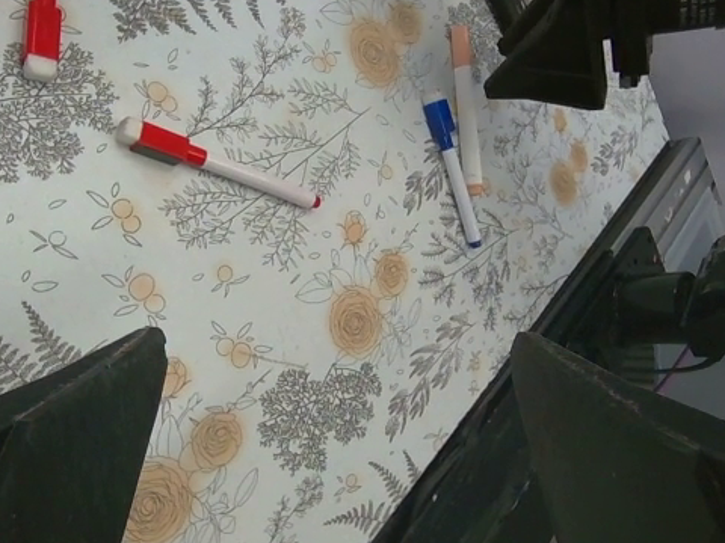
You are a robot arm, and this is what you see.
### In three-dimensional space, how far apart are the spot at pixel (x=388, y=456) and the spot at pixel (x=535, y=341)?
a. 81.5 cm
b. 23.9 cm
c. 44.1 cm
b

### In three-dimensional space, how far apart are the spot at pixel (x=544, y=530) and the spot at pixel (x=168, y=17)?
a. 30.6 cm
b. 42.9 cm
b

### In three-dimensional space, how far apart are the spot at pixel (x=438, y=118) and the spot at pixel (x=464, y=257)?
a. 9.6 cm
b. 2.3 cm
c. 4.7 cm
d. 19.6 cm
a

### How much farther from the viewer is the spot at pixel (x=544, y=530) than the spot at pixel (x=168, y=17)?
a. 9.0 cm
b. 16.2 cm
b

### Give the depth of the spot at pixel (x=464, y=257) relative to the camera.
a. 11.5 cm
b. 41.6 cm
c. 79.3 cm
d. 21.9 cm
b

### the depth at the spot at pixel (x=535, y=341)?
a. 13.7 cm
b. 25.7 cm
a

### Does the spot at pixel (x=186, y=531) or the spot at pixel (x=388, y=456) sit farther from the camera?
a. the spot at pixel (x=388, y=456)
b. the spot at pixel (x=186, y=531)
a

